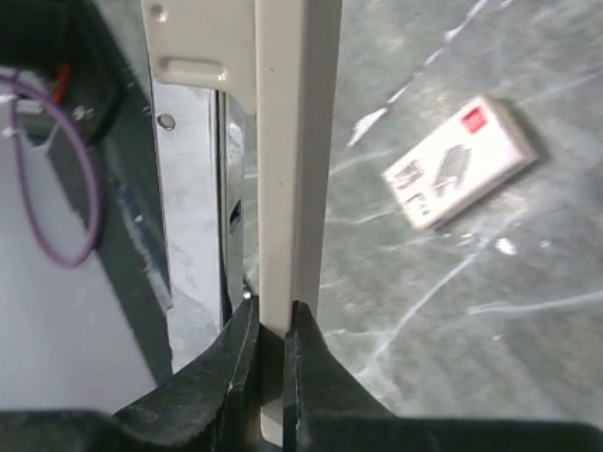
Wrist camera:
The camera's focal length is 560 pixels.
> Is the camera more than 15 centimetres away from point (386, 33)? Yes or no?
yes
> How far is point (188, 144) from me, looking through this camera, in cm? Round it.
~11 centimetres
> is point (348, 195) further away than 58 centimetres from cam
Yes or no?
no
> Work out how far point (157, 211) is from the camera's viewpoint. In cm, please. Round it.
~37 centimetres
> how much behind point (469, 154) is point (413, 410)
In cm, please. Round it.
~4 centimetres
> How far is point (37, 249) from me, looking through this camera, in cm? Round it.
~49 centimetres
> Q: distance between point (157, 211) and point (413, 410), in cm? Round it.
~21 centimetres
